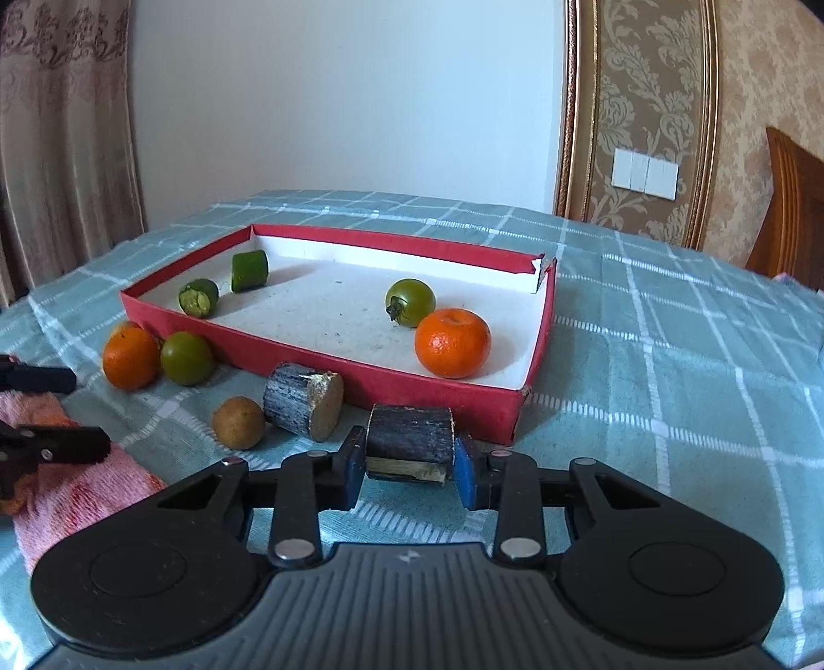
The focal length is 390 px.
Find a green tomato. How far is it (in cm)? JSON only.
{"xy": [410, 301], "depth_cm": 25.5}
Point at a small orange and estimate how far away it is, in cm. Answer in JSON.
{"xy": [453, 340], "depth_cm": 20.6}
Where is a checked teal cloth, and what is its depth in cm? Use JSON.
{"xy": [682, 373], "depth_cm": 22.8}
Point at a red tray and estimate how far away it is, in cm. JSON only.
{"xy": [319, 313], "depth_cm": 28.5}
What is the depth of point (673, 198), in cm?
69.4
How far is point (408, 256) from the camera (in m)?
0.344
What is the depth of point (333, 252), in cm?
36.8
